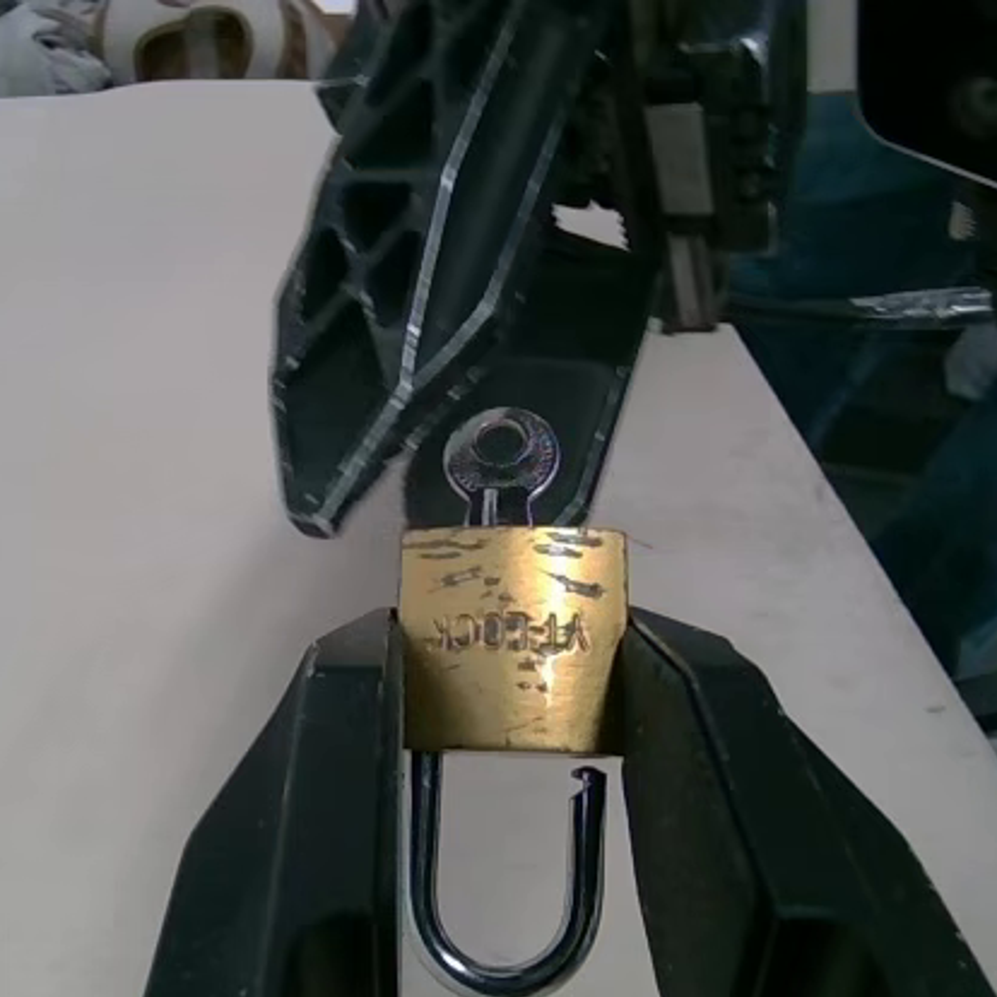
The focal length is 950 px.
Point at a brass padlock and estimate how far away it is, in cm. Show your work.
Pixel: (509, 636)
Endpoints: (510, 749), (514, 527)
Span in the image = sqrt((514 - 510)**2 + (749 - 527)**2) = 222 px
Actual span ~ 2.3 cm
Depth = focal length * actual span / span in the image = 950 * 2.3 / 222 = 9.8 cm
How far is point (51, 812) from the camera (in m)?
0.22
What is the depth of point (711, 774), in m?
0.07
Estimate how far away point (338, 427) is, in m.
0.10
